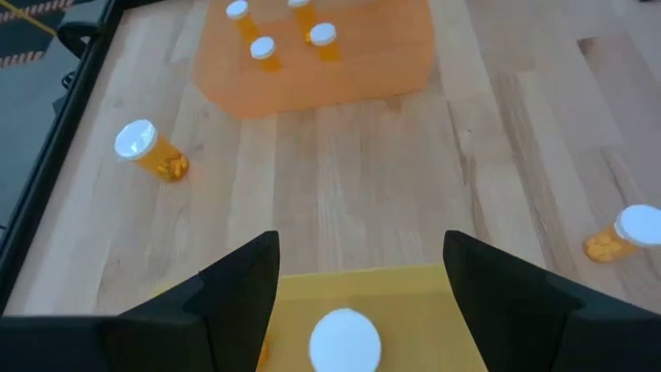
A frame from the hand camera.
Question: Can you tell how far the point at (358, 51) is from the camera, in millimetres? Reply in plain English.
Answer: The distance from the camera to the point at (358, 51) is 407 millimetres.

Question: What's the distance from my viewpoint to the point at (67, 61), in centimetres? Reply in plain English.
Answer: In this image, the depth of the point at (67, 61) is roughly 203.4 centimetres.

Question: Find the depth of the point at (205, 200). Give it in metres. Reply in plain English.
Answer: The point at (205, 200) appears at a camera distance of 0.361 metres.

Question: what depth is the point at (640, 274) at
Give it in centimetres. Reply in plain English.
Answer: The range from the camera to the point at (640, 274) is 24.6 centimetres.

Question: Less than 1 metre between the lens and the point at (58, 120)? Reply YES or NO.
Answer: YES

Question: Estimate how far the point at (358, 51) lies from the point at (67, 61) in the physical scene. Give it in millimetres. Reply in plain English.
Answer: The point at (358, 51) lies at a distance from the point at (67, 61) of about 2409 millimetres.

